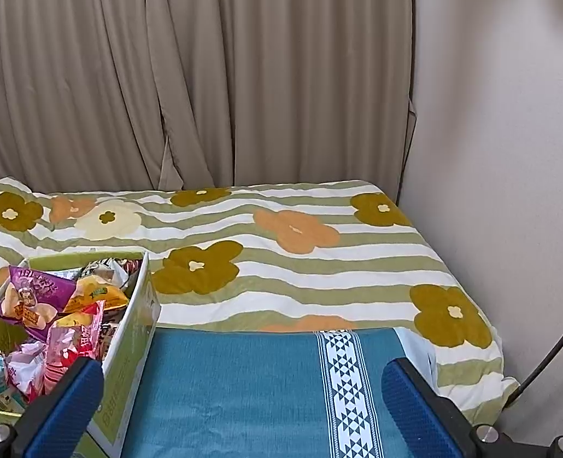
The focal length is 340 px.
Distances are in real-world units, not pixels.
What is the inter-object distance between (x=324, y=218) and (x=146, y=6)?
1.206 meters

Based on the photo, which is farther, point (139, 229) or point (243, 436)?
point (139, 229)

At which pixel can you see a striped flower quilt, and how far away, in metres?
(267, 242), 1.057 metres

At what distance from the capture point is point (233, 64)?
55.28 inches

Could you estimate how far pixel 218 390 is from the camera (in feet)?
1.393

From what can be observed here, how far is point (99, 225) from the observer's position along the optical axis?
114.0 cm

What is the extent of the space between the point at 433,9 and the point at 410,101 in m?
0.510

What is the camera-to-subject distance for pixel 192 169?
1.550m

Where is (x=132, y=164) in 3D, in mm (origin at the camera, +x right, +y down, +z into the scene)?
(-726, -332, 1529)

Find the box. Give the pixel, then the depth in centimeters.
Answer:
(124, 364), 35.1 centimeters

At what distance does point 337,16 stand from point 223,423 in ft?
5.212

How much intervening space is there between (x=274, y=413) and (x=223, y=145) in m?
1.330

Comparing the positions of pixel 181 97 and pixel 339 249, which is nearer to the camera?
pixel 339 249

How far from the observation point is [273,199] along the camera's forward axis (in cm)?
135.2

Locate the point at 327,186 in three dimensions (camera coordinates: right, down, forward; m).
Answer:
(0.209, -0.192, 1.496)

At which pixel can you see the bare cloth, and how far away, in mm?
(239,440), 358 mm

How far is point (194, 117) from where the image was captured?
4.811 feet

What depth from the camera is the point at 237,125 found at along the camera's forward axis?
1513mm

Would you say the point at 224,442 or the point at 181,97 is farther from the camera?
the point at 181,97

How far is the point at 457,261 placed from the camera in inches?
45.69
